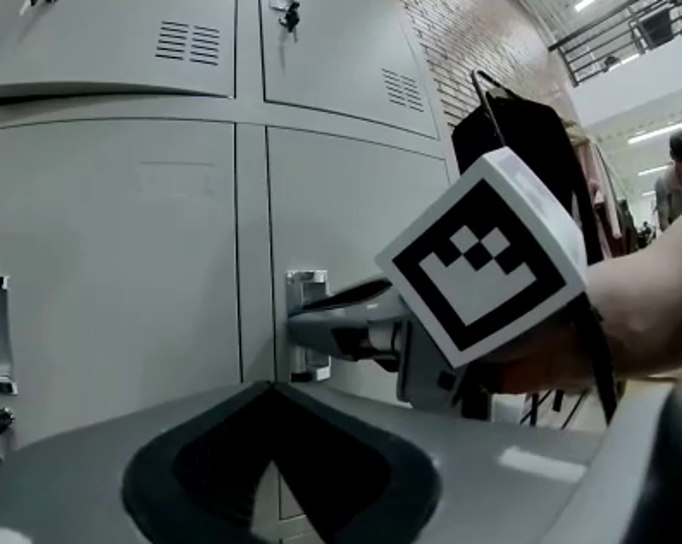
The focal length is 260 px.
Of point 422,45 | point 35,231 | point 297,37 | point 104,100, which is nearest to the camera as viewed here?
point 35,231

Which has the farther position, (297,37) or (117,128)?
(297,37)

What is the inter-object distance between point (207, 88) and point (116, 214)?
156 mm

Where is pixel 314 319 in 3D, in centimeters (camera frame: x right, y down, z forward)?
(-2.0, 3.6, 19.9)

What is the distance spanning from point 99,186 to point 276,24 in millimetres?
296

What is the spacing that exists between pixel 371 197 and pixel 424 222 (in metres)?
0.188

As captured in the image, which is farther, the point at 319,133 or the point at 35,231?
the point at 319,133

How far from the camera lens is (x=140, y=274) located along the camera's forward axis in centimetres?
16.7

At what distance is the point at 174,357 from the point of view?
17.9cm

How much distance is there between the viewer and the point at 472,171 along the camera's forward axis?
3.93 inches

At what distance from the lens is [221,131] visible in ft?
0.682

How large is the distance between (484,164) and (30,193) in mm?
315

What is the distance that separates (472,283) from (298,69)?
11.75 inches

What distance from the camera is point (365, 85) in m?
0.307

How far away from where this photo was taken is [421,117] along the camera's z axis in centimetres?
35.5

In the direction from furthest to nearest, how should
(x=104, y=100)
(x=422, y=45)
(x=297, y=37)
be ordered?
(x=422, y=45) > (x=297, y=37) > (x=104, y=100)

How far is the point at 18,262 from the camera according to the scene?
10.7 centimetres

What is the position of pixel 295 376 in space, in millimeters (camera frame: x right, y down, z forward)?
(-39, 97, 232)

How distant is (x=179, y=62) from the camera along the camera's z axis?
181mm

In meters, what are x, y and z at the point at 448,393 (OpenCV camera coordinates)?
(0.061, 0.065, 0.140)

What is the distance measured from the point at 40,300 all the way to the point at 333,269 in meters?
0.269

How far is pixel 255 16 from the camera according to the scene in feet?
0.760
